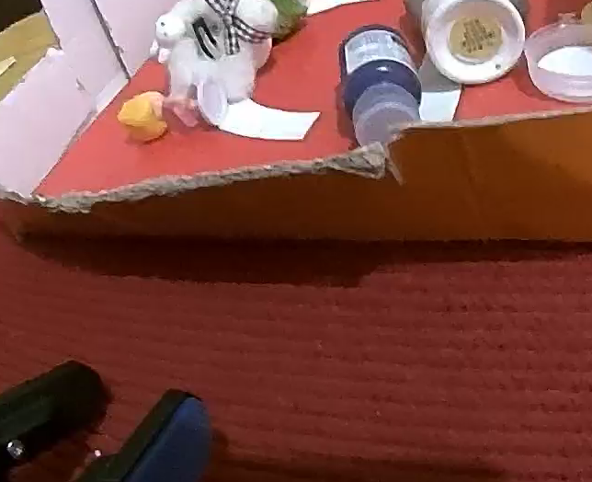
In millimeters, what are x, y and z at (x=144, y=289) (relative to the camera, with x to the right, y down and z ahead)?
(-53, 16, 194)

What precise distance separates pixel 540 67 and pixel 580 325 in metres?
0.09

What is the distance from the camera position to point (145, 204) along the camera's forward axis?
153 millimetres

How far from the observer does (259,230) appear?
172 mm

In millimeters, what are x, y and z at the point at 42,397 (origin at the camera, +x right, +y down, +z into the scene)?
(-71, 41, 141)

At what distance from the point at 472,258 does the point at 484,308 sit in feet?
0.06

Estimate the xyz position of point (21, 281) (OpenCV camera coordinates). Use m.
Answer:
(-0.121, 0.017, 0.227)

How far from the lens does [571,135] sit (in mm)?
103

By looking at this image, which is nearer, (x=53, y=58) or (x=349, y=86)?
(x=349, y=86)

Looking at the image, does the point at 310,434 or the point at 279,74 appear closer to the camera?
the point at 310,434

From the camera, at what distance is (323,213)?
0.15m

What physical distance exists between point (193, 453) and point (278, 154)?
0.406 feet

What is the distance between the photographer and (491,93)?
0.19 m

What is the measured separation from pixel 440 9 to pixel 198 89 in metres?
0.10

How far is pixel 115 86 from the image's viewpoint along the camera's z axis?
1.006 feet

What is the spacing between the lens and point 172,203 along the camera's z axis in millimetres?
151

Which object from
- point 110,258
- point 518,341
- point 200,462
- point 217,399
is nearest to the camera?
point 200,462

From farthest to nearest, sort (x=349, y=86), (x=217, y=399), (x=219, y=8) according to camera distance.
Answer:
(x=219, y=8)
(x=349, y=86)
(x=217, y=399)

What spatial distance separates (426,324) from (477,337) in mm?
15

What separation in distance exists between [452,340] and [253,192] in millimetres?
62

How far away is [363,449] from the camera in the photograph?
0.13m

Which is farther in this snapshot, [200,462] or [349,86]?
[349,86]

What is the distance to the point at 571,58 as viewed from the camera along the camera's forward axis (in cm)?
18.4
